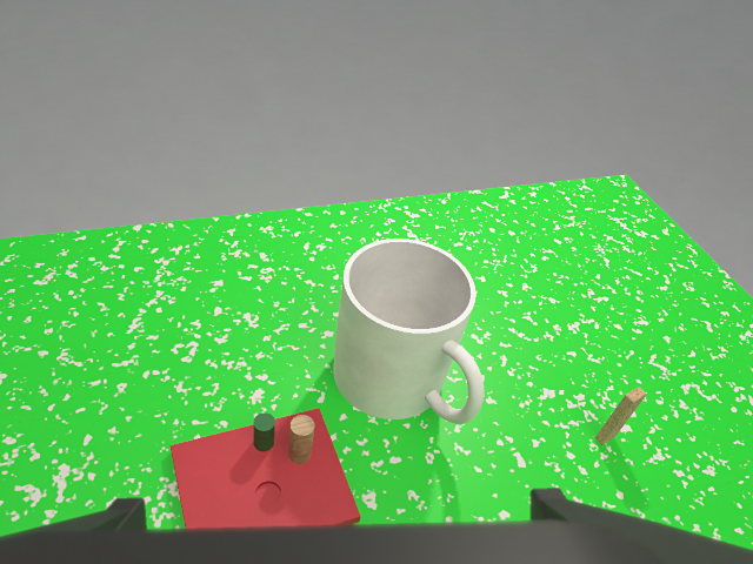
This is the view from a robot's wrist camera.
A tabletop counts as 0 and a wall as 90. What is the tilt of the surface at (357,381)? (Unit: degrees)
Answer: 88°
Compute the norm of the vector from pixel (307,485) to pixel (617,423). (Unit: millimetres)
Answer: 216 millimeters
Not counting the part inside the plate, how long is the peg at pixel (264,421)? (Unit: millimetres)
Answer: 25 millimeters
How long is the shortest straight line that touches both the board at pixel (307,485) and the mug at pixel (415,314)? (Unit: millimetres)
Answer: 23 millimeters
